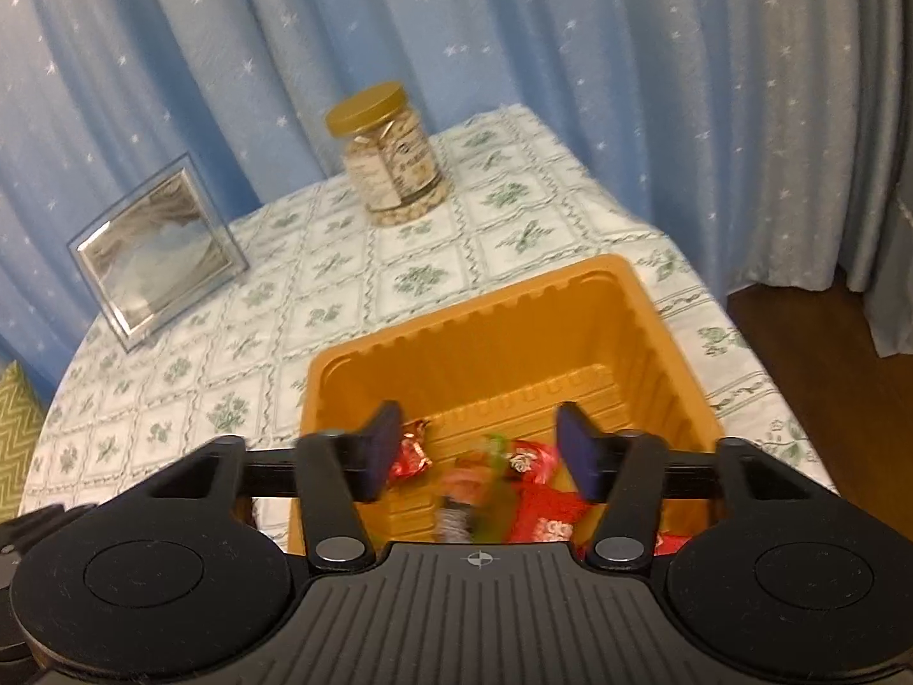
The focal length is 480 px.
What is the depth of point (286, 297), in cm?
49.6
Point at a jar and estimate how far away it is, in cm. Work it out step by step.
Pixel: (388, 157)
Opposite edges: (348, 173), (428, 137)
Apparent size = √((428 − 348)² + (173 − 137)²) = 88 px
Real size ≈ 9.6 cm
Distance = focal length × real size / apparent size = 480 × 9.6 / 88 = 52.4 cm
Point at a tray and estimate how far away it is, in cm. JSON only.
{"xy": [481, 303], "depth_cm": 29.6}
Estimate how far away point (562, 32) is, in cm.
72.1
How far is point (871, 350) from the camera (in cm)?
95.4
